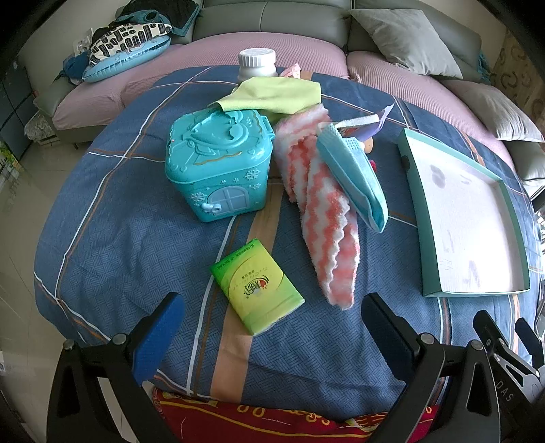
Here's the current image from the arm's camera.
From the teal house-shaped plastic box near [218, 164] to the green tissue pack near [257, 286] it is 9.7 centimetres.
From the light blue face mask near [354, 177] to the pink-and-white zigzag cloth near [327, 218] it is 3.8 centimetres.
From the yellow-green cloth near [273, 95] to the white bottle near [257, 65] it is 9.5 centimetres.
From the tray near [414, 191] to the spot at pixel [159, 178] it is 32.5 centimetres.
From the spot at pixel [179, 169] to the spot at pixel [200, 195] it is 2.9 centimetres.
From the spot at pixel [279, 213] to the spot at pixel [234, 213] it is 4.6 centimetres.
